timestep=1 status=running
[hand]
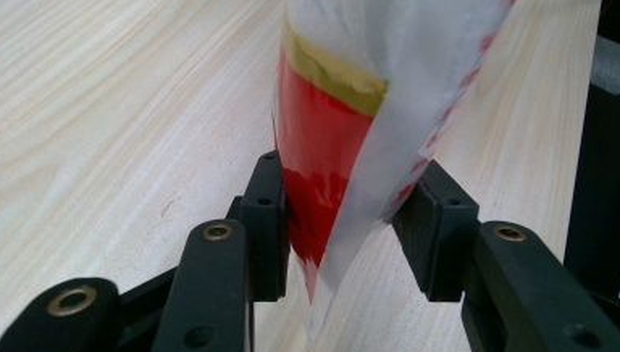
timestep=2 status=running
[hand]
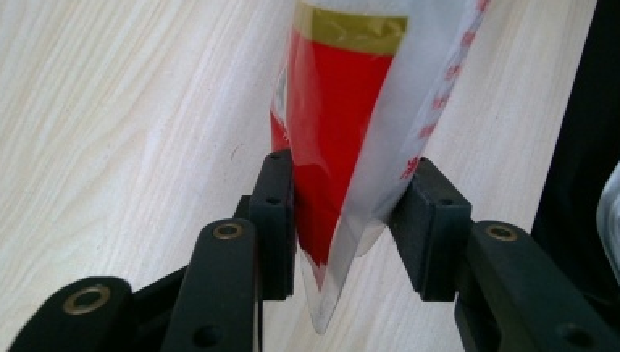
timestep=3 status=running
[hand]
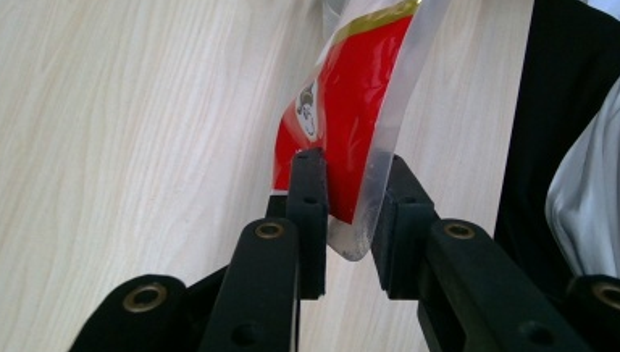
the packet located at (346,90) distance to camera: 97 millimeters
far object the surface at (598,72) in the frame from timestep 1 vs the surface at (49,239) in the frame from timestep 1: The surface at (598,72) in the frame from timestep 1
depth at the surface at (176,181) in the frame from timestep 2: 211 millimeters
